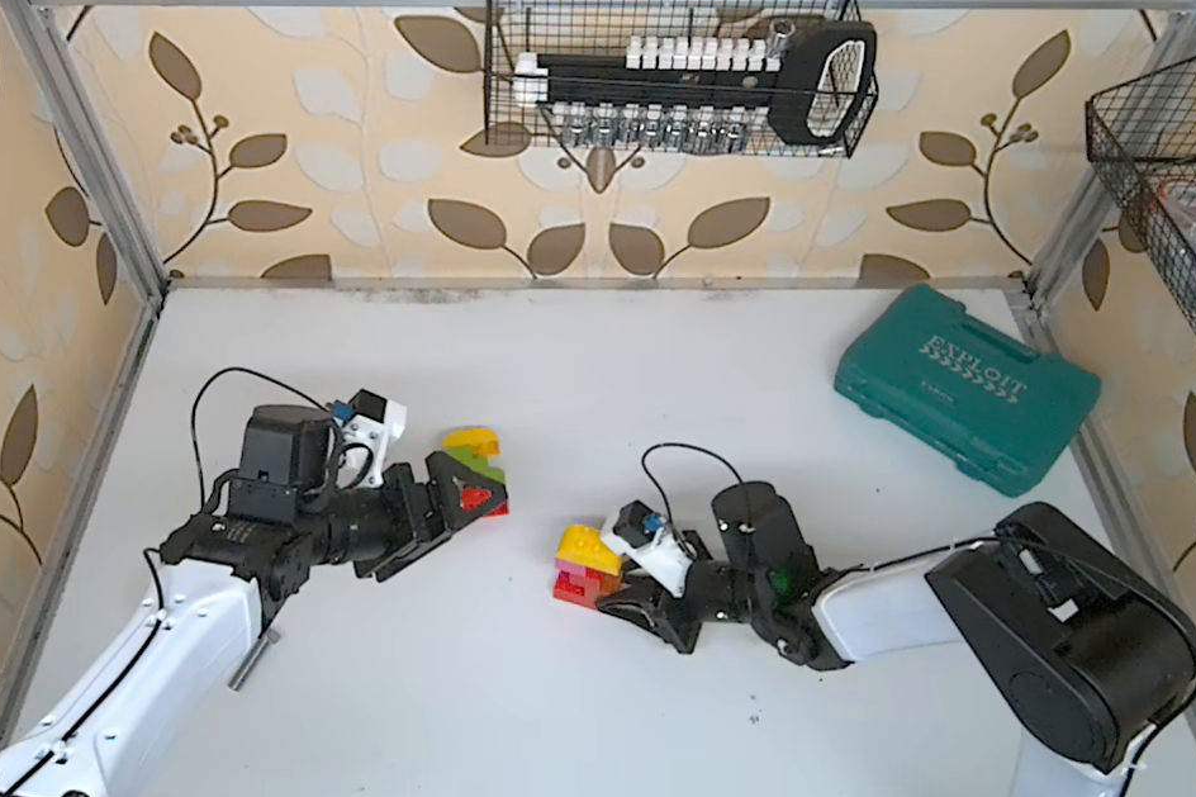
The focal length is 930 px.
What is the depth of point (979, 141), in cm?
109.0
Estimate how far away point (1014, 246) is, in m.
1.217
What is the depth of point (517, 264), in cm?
125.1
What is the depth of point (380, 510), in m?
0.731
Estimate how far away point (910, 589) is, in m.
0.613
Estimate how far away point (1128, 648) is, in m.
0.509
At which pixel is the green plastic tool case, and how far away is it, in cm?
(1000, 408), 105.0 cm
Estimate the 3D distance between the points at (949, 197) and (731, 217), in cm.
26.4
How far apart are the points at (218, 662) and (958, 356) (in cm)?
88.3
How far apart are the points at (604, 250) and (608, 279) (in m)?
0.050
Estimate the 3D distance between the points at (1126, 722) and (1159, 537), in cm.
67.4
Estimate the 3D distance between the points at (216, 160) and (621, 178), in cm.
49.0
